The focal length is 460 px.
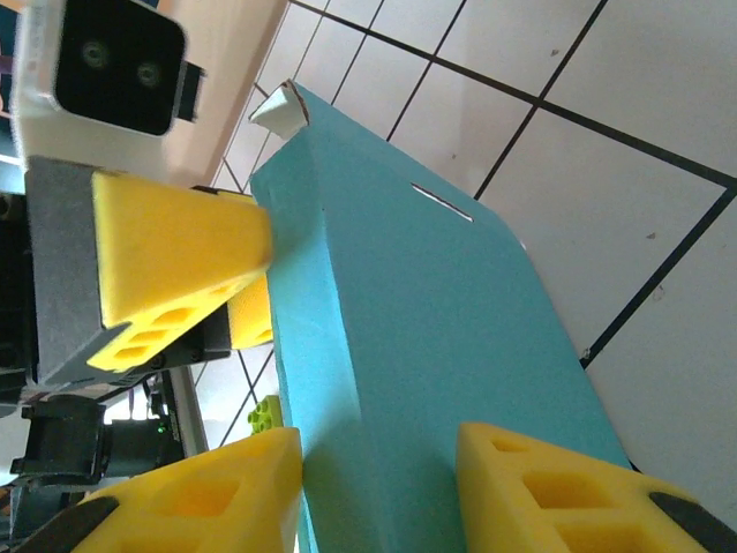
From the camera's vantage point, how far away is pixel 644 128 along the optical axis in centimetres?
18.5

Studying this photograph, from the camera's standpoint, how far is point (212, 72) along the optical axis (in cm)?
61.3

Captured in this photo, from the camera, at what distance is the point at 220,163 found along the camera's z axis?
593 millimetres

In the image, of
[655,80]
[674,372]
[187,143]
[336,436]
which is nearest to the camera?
[336,436]

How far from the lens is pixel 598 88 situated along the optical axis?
20.4cm

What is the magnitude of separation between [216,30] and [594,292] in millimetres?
590

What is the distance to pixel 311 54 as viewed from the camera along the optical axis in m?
0.441

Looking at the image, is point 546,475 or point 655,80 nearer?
point 546,475

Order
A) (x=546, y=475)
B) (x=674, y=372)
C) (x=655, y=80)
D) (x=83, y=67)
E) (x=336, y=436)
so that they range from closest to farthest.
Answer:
(x=546, y=475) < (x=336, y=436) < (x=83, y=67) < (x=674, y=372) < (x=655, y=80)

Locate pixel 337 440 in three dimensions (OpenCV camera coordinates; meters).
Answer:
(-0.006, 0.032, 0.089)

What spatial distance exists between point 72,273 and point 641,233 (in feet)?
0.624

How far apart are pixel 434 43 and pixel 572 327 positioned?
211 mm

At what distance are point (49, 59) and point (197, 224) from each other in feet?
0.295

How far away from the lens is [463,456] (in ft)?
0.277

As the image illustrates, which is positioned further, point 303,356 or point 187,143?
point 187,143

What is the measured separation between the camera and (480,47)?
0.267 metres

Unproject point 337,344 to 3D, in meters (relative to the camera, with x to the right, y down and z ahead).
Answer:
(-0.007, 0.014, 0.097)

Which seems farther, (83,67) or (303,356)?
(83,67)

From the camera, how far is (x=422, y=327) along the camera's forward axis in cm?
11.7

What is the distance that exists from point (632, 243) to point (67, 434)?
503 millimetres

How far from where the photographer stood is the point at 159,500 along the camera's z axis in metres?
0.065

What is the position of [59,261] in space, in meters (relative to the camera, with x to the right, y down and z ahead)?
(-0.070, -0.003, 0.102)

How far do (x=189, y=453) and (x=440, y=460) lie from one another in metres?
0.451
